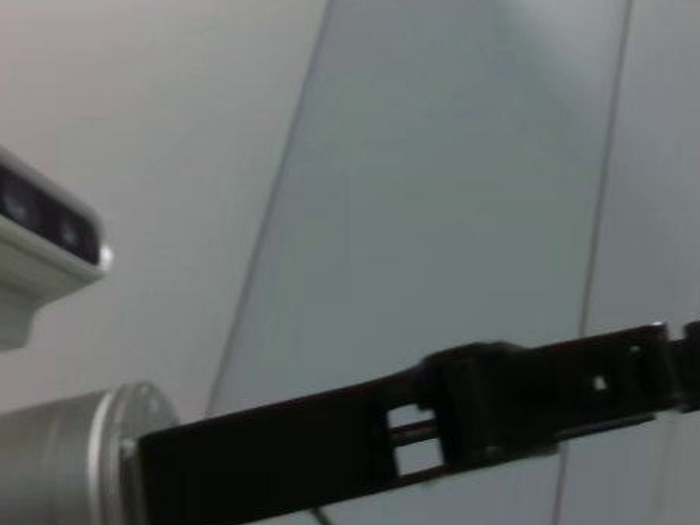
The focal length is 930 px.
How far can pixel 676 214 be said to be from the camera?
62.9cm

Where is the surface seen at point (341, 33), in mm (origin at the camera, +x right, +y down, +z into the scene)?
(-9, -248, 1009)

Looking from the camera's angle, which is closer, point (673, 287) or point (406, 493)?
point (673, 287)

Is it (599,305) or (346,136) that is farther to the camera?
(346,136)

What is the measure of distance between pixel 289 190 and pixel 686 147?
16.83 inches

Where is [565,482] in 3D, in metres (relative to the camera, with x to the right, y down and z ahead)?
(0.140, 0.143, 0.602)

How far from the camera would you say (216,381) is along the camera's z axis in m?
0.899

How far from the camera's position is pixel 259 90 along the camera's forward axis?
0.964 m

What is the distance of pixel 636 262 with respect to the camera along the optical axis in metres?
0.635

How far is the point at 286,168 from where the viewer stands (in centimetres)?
97.1

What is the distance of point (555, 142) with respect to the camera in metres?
0.730

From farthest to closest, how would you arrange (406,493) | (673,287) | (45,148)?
(45,148) → (406,493) → (673,287)

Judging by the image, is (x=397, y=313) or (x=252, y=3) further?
(x=252, y=3)

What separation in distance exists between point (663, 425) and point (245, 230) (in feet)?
1.616

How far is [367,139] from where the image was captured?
2.945 ft

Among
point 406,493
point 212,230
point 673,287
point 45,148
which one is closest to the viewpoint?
point 673,287

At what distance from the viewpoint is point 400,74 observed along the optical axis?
2.970 feet

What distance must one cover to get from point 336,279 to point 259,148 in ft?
0.629

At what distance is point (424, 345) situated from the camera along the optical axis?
2.418 ft

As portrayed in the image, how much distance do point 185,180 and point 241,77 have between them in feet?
0.426

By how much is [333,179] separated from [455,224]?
0.180 m

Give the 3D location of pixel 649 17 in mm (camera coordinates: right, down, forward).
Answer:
(234, -192, 719)

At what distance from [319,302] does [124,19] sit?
1.016 ft
